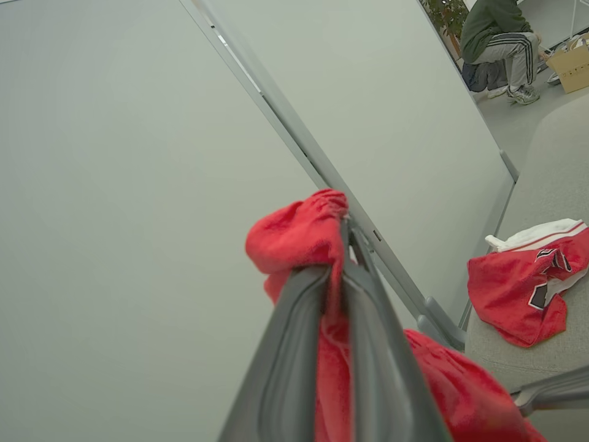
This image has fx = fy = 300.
the cardboard box located at (581, 62) or the jersey located at (527, 288) farther away = cardboard box
the spot at pixel (103, 241) or the spot at pixel (492, 195) farther away = spot at pixel (492, 195)
the spot at pixel (137, 48) or the spot at pixel (581, 111) farther away = spot at pixel (581, 111)
